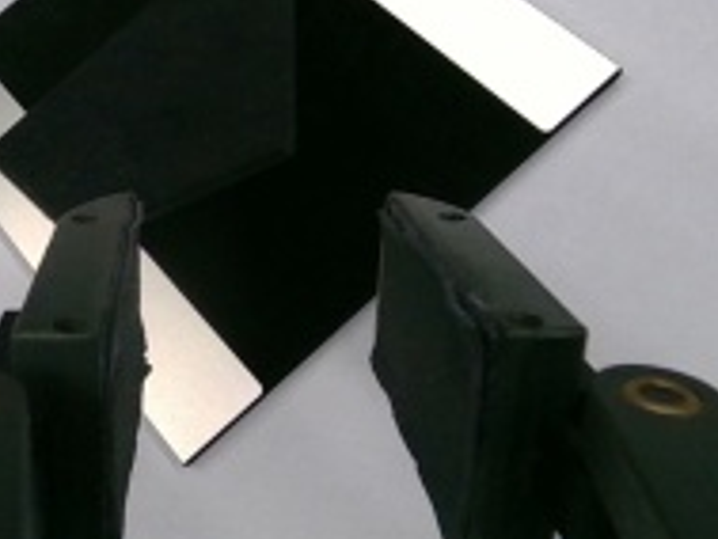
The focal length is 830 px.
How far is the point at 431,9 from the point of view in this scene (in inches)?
9.94

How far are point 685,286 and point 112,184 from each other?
156 mm

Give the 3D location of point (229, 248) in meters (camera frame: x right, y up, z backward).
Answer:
(-0.037, 0.006, -0.233)

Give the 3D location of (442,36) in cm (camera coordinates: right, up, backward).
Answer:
(2.4, 6.9, -24.9)

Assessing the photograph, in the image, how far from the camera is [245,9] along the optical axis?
0.25m

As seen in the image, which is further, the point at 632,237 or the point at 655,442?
the point at 632,237

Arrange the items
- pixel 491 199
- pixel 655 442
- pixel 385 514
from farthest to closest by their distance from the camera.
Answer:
pixel 491 199 > pixel 385 514 > pixel 655 442

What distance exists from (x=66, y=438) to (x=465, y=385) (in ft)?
0.12

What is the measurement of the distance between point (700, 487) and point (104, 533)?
0.05m

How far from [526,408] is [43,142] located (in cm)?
20.8

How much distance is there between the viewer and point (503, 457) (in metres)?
0.08

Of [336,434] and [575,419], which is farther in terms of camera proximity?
[336,434]

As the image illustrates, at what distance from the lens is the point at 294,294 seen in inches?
8.98

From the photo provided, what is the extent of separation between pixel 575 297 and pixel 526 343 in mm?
155

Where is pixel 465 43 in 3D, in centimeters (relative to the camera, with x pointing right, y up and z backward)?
(3.0, 6.6, -24.8)

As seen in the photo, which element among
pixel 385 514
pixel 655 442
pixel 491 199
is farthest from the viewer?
pixel 491 199

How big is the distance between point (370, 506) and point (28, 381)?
15.4 cm

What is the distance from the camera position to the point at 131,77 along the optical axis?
249 millimetres

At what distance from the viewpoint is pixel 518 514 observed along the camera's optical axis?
8.2cm

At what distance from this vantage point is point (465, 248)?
0.09m

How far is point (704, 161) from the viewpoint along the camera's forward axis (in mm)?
235

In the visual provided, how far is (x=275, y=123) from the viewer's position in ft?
0.79

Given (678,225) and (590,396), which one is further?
(678,225)
